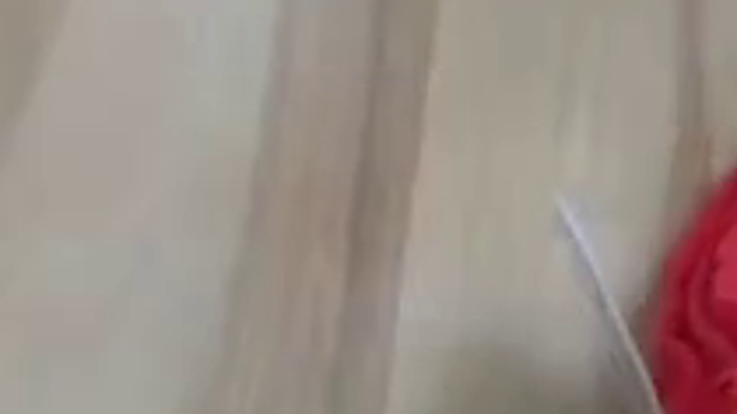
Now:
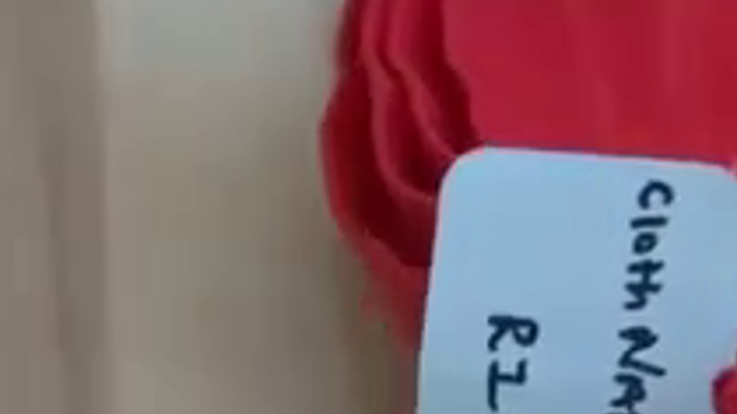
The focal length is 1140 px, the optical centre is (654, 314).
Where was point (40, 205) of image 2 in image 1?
[333, 52]
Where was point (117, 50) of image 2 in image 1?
out of view
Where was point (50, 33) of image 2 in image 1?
out of view
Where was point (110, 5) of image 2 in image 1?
out of view
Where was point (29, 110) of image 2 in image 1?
out of view
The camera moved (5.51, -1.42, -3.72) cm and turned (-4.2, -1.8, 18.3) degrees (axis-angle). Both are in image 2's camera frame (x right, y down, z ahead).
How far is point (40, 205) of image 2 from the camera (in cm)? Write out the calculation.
Same point in image 1: (333, 52)
Lens distortion: small
Corrected for the turn = (333, 52) rotated by (4.2, 1.8, -18.3) degrees = (286, 77)
Parallax in x = 286 - 40 = 246 px
Pixels from centre = 286 - 654 = -368 px
Depth = (focal length · move right - pixels from centre · move ahead) / parallax = (1140 · 5.51 - (-368) · (-3.72)) / 246 = (6281.4 - 1368.96) / 246 = 4912.44 / 246 = 20.0 cm
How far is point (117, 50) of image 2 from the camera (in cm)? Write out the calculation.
Same point in image 1: out of view, so can't triangulate
Estimated depth ≈ 21.8 cm
